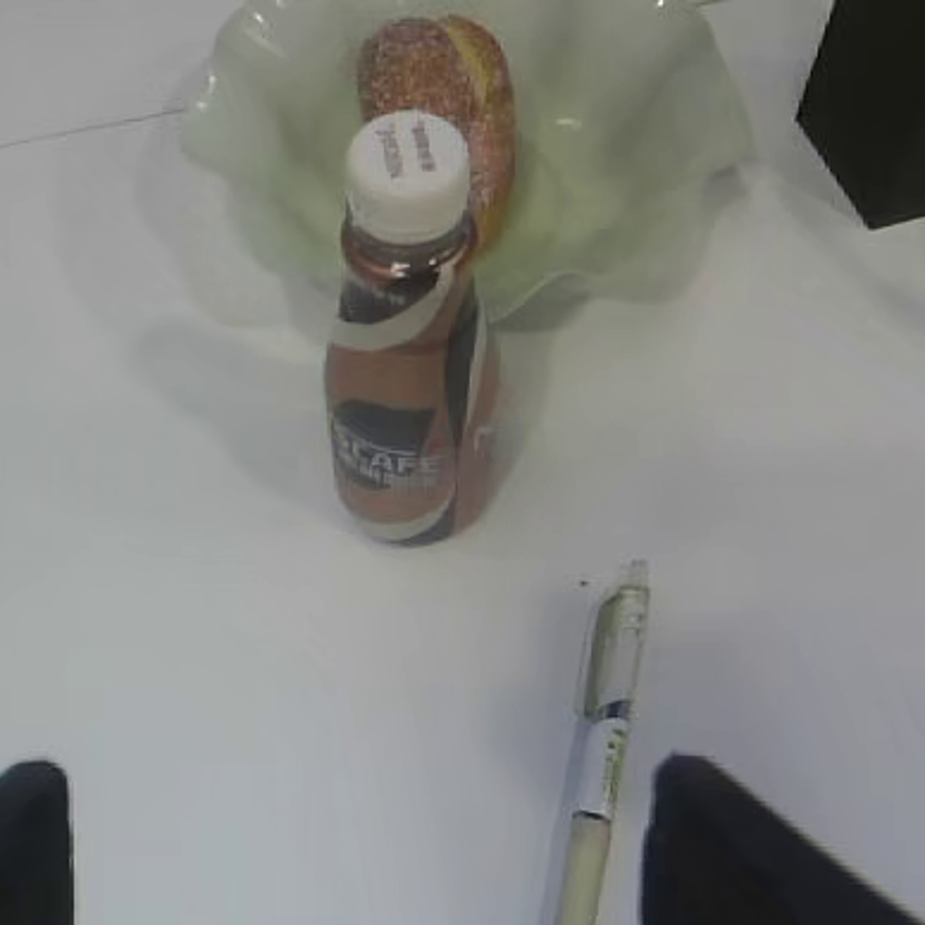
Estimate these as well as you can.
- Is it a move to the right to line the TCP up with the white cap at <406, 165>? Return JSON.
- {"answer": true}
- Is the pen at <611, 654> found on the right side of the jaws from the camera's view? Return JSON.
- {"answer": true}
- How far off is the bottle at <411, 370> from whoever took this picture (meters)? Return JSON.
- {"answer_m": 0.341}
